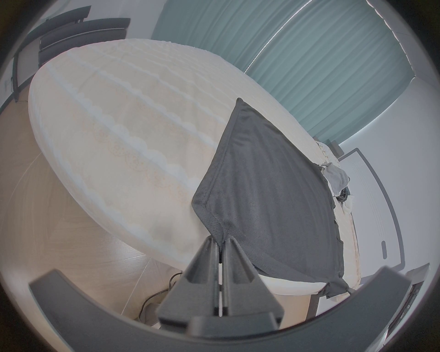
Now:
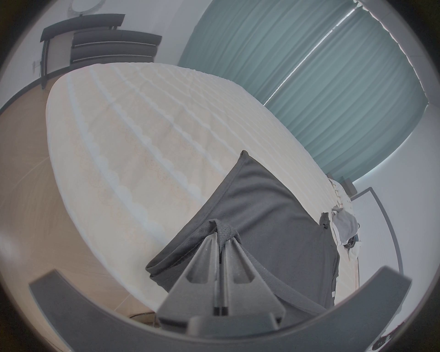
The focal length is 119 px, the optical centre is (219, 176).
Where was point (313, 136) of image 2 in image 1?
[297, 100]
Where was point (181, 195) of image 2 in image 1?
[177, 130]
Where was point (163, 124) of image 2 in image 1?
[149, 80]
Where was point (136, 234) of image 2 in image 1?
[136, 162]
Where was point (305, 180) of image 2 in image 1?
[292, 135]
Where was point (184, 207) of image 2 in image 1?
[182, 139]
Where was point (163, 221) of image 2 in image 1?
[162, 150]
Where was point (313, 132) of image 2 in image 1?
[296, 96]
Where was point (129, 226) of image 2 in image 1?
[127, 156]
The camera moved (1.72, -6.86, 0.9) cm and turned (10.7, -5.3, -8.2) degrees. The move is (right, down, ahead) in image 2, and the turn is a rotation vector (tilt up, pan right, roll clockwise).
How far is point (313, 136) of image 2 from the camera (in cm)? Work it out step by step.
Same point in image 1: (297, 100)
Lens distortion: too large to triangulate
Estimated depth ≈ 125.8 cm
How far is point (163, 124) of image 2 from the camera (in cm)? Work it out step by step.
Same point in image 1: (149, 80)
Lens distortion: too large to triangulate
Estimated depth ≈ 21.3 cm
